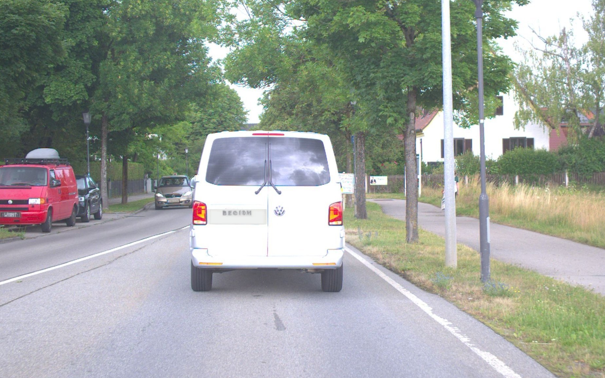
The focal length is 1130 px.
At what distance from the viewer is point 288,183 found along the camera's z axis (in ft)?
41.9

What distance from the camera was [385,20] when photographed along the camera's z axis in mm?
19769

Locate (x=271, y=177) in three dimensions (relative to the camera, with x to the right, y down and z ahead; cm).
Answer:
(-35, -13, 1286)

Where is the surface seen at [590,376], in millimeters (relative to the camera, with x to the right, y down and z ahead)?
(2115, 1372, 8278)

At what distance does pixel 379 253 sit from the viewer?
68.0 feet

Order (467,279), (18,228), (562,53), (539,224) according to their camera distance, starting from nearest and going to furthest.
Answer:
(467,279) → (18,228) → (539,224) → (562,53)

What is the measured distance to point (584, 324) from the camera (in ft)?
34.8

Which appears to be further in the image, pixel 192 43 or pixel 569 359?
pixel 192 43

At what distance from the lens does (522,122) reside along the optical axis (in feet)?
238

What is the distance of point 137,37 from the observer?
45.4 meters

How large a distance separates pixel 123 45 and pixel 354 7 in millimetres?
28521

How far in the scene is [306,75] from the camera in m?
32.3

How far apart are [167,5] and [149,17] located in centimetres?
88

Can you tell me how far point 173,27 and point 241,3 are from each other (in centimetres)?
1623

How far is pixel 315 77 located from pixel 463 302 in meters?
18.8

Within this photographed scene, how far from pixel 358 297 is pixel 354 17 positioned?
8.24 metres

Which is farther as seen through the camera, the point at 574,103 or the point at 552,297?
the point at 574,103

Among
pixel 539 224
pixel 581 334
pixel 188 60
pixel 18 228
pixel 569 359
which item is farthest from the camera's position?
pixel 188 60

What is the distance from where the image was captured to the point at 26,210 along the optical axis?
3018 centimetres

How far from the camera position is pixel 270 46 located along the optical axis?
31.7m

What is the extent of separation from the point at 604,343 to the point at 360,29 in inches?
496

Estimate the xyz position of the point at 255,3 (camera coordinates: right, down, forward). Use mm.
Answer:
(-1344, -5289, 32219)

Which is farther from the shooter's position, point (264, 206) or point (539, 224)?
point (539, 224)
